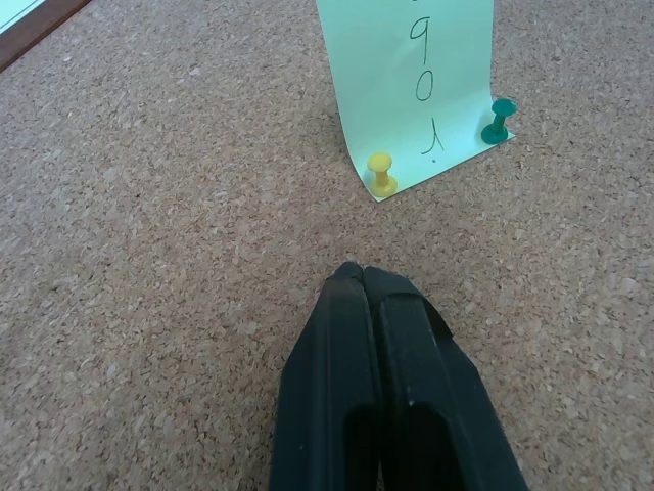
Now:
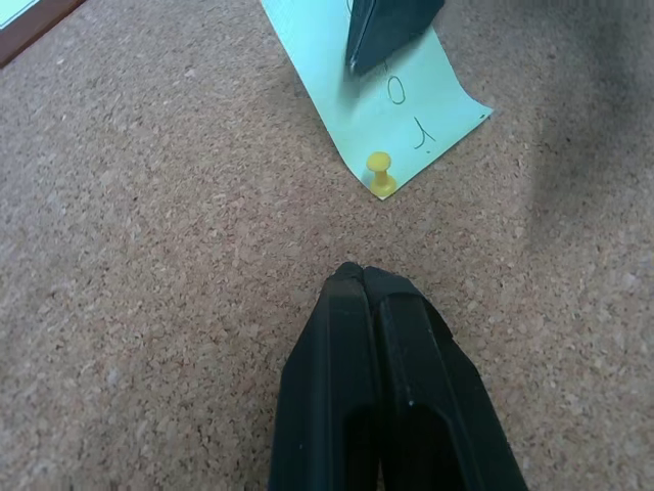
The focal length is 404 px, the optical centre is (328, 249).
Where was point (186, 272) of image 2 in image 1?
[186, 269]
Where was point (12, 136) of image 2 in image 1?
[19, 132]
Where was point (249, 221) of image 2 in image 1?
[250, 219]
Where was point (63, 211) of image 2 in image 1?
[67, 206]
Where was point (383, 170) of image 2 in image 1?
[384, 170]
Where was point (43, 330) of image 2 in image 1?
[45, 324]
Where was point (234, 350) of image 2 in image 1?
[232, 347]
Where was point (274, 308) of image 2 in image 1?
[272, 306]
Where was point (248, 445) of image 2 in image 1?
[244, 442]
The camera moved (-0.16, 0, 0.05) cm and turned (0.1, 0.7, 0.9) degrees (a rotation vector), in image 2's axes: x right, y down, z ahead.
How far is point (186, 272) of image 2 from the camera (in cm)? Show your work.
In image 1: (186, 269)
Lens distortion: small
Without the rotation = (186, 269) rotated by (-0.1, -0.7, -0.9) degrees = (181, 272)
Shift in x = 181 - 186 = -5 px, too small to triangulate
Depth by eye: about 11.3 cm
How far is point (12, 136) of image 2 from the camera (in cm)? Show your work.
In image 1: (19, 132)
Lens distortion: too large to triangulate
Depth by eye: about 14.5 cm
